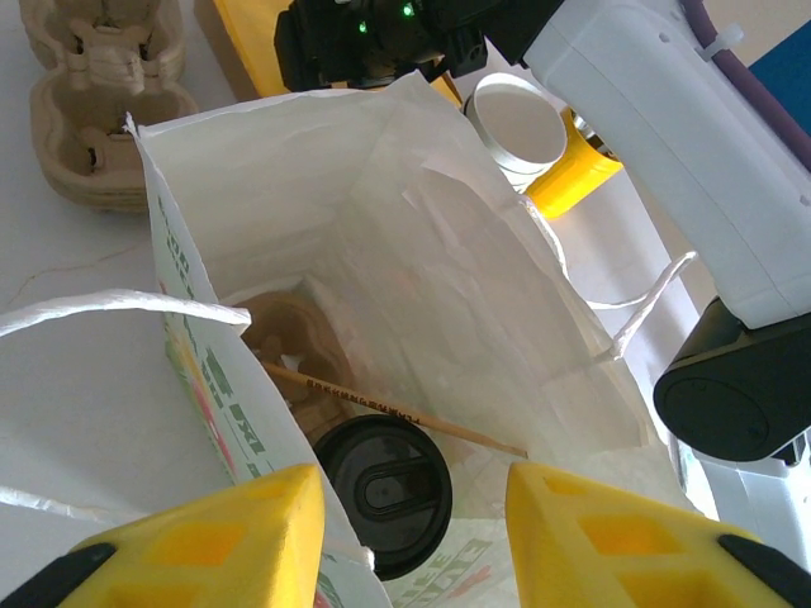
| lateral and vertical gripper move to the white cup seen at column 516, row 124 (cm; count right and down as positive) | 8.2, -3.0 |
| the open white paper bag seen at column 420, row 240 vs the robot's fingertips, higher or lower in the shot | higher |
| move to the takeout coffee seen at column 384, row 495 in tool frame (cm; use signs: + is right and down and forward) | -1.4, 14.2, 13.2 |
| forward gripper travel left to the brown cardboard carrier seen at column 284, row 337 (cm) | 27.6 |
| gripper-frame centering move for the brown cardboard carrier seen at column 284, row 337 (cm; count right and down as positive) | -10.0, 12.4 |
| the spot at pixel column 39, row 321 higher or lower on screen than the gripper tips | higher |
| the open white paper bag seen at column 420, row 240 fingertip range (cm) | 17.5 |
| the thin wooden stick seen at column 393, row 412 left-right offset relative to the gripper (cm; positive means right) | -1.1 |
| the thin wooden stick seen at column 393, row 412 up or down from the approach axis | down |
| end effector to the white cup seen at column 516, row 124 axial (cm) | 34.1 |
